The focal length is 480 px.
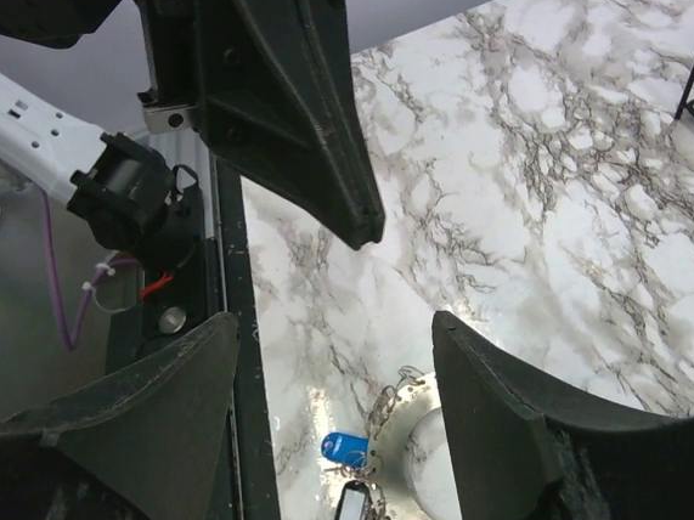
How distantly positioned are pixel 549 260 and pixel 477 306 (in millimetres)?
76

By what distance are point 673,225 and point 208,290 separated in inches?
17.06

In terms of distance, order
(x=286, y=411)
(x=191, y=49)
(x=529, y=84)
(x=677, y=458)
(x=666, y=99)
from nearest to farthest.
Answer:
1. (x=677, y=458)
2. (x=191, y=49)
3. (x=286, y=411)
4. (x=666, y=99)
5. (x=529, y=84)

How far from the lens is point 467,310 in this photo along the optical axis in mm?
407

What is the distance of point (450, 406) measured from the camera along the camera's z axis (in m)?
0.12

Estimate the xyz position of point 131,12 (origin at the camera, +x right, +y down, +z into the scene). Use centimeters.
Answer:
(-27.3, -31.4, 60.3)

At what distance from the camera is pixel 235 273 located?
19.88 inches

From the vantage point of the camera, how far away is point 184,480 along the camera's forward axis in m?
0.10

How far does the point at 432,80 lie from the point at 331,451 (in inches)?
17.48

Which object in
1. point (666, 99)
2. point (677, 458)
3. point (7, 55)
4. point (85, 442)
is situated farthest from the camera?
point (7, 55)

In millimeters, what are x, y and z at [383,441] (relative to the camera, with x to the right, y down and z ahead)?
(27, 136, 357)

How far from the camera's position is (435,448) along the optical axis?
1.159ft

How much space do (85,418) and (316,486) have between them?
326 mm

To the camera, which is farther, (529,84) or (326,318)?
(529,84)

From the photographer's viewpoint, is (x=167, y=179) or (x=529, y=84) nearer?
(x=167, y=179)

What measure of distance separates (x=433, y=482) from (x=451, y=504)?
19 millimetres

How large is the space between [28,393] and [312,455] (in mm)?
323

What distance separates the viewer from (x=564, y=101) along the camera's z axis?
50.6 centimetres

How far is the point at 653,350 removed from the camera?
347 millimetres

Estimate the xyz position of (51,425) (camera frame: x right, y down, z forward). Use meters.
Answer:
(-0.042, 0.024, 0.068)

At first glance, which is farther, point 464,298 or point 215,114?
point 464,298

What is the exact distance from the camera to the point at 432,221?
1.538ft

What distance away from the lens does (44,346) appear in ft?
1.71
